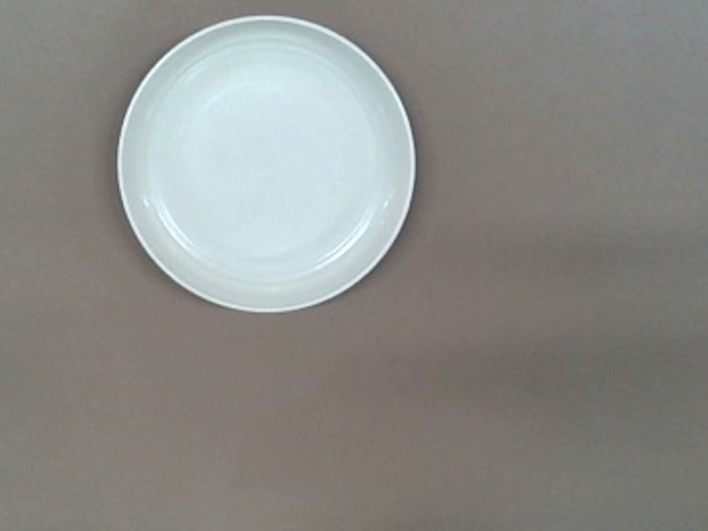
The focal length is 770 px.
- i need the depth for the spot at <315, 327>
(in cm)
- Estimated at 57.0 cm.
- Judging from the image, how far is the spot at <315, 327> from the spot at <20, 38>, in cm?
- ~28.5 cm
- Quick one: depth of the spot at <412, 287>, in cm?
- I'd say 57.0 cm.
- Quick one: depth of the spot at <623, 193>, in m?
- Roughly 0.567 m from the viewpoint.
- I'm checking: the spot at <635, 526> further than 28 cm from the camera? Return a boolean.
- true
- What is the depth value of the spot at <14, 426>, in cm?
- Depth: 56.8 cm.
